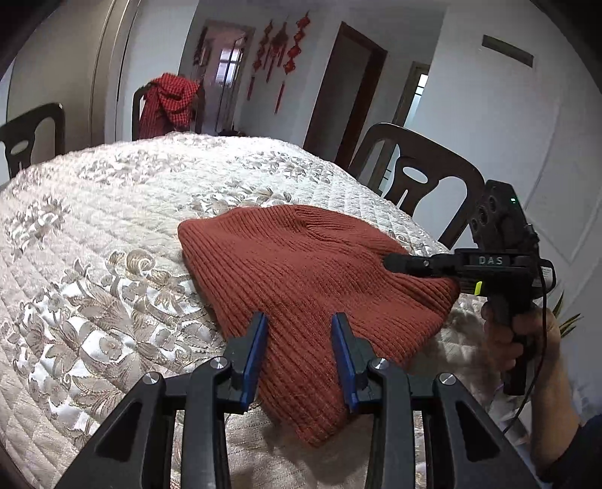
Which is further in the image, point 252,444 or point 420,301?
point 420,301

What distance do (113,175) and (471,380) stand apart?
574 millimetres

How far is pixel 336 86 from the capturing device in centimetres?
246.8

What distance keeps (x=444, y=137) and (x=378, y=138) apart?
3.035ft

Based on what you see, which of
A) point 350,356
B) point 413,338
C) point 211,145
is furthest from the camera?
point 211,145

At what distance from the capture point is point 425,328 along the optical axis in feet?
0.453

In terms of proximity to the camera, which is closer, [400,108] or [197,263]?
[197,263]

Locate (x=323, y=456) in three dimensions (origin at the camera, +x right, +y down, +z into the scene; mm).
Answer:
(15, 119, 100)

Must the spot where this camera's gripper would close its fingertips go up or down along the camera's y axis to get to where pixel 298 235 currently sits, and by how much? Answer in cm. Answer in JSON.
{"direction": "up", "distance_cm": 5.6}

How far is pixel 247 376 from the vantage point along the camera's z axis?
75mm

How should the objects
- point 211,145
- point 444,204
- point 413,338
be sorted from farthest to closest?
point 444,204, point 211,145, point 413,338

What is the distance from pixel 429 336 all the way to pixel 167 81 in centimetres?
132.4

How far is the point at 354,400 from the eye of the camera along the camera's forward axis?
67 mm

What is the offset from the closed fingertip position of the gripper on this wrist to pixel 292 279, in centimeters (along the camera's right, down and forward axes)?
(-0.3, -2.1, 1.9)

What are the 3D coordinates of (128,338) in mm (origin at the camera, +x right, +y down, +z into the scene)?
(-118, 56, 123)

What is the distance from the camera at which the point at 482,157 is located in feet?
3.054

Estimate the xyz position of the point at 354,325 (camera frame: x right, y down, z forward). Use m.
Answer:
(0.036, 0.041, 0.135)

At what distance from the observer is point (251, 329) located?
0.104m

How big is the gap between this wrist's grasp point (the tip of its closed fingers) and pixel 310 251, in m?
0.075

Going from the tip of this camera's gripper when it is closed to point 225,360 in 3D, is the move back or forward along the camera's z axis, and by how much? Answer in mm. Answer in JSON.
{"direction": "back", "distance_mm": 52}

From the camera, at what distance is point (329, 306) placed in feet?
0.464

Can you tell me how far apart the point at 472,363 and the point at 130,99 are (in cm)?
195.6

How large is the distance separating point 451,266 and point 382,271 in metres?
0.059

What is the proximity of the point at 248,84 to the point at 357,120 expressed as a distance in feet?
5.532

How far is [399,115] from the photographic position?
2258mm

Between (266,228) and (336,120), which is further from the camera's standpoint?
(336,120)

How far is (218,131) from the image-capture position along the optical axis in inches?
128.95
